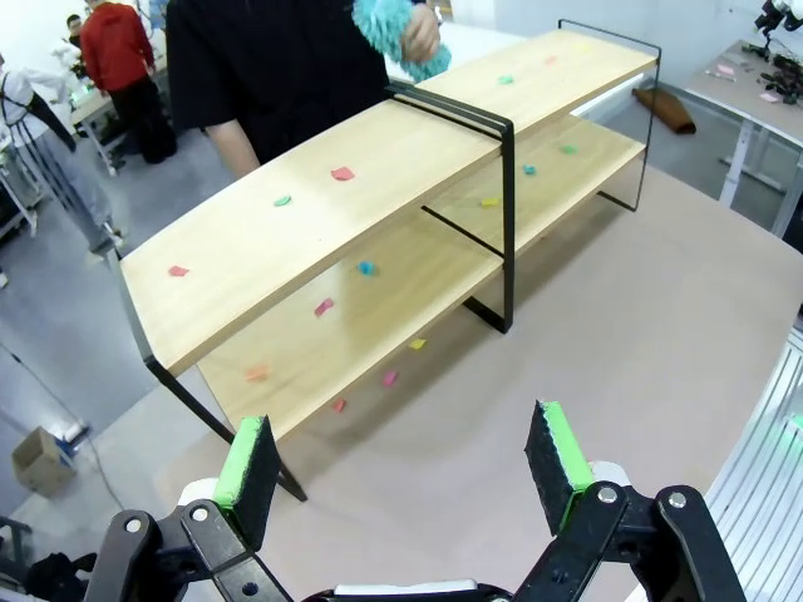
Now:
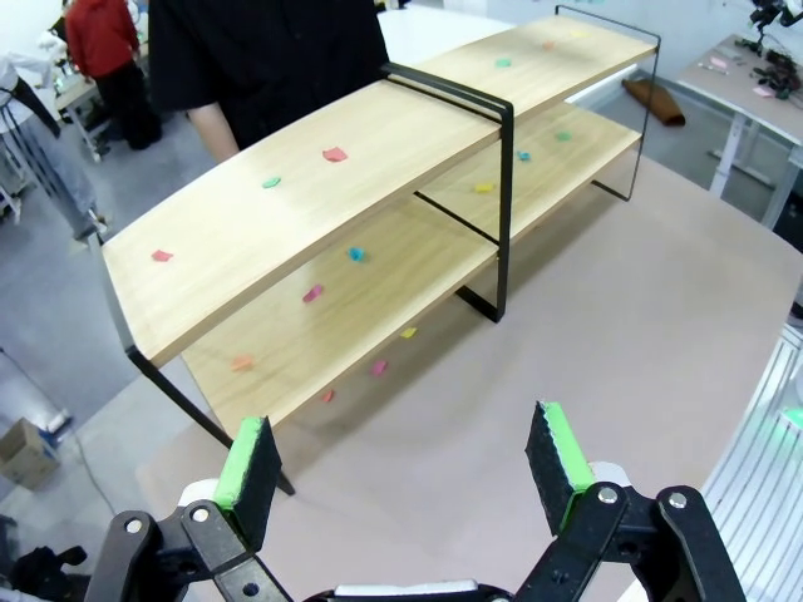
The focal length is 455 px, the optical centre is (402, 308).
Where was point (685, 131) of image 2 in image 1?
[696, 138]
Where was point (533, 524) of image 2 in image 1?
[539, 530]
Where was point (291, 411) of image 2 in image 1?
[303, 420]
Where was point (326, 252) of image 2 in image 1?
[337, 266]
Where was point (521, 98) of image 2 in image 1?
[521, 115]
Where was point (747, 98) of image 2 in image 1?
[754, 104]
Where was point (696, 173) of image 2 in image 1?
[706, 181]
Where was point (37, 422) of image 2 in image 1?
[53, 431]
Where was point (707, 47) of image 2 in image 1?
[713, 54]
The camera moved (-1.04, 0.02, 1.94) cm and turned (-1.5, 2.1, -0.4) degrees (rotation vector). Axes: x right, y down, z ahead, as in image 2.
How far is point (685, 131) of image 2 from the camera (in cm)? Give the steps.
In image 1: (696, 138)
Lens distortion: too large to triangulate
Depth ≈ 232.8 cm
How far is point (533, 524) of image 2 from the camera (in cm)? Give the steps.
In image 1: (539, 530)
Lens distortion: too large to triangulate
Depth ≈ 50.5 cm
